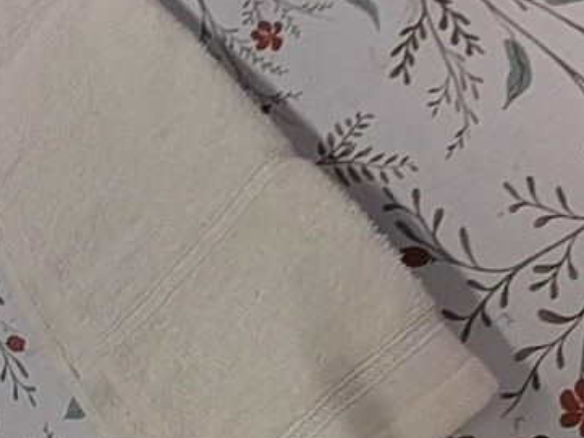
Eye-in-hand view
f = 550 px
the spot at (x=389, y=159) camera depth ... 19.0 centimeters.
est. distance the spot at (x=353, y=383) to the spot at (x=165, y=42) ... 15.0 centimeters.
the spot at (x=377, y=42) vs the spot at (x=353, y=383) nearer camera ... The spot at (x=353, y=383).
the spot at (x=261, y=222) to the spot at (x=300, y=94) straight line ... 5.1 centimeters.
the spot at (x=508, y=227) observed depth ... 17.7 centimeters.
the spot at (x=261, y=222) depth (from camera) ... 19.2 centimeters.
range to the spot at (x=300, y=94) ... 20.3 centimeters.
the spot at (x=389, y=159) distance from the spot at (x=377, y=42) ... 4.6 centimeters.
